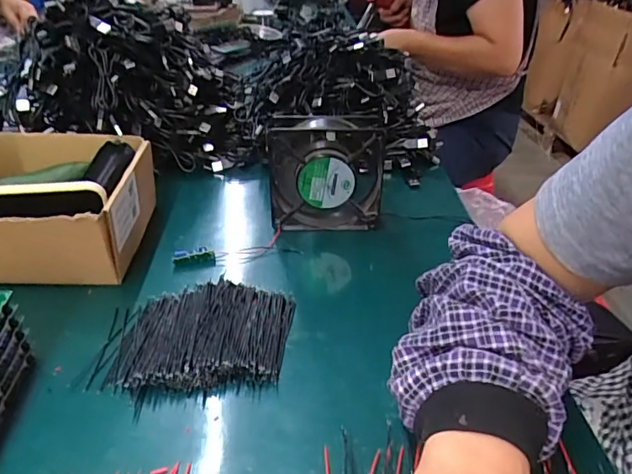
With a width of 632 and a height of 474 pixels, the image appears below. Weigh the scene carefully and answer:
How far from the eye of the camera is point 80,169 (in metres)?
0.546

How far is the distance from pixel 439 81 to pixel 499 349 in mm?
984

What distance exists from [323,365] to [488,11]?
2.953 feet

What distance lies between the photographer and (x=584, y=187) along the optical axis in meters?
0.315

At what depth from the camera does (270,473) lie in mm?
321

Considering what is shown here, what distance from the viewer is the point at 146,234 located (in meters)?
0.542

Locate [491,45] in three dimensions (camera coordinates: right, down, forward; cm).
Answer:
(36.6, -39.9, 104.5)

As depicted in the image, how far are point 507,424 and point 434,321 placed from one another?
96 millimetres

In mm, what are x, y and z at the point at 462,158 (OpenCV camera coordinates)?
(345, -185, 1179)

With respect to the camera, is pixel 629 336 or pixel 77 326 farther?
pixel 629 336

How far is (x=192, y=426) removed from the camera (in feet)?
1.154

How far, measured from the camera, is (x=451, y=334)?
31.7cm

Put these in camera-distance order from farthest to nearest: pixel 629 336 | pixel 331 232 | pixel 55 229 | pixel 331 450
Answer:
pixel 629 336 → pixel 331 232 → pixel 55 229 → pixel 331 450

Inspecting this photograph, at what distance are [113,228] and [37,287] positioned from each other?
0.339ft

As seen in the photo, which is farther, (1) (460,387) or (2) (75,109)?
(2) (75,109)

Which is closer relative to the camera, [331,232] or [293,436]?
[293,436]

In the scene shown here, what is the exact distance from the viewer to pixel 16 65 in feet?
2.002

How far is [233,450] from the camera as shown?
334 millimetres

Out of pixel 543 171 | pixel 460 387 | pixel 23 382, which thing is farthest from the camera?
pixel 543 171

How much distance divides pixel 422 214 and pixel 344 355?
22.1 centimetres

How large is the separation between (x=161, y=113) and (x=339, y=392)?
0.433 m

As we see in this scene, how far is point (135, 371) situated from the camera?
1.219ft

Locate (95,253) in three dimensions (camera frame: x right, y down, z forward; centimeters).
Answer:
(-19.9, 1.5, 45.3)
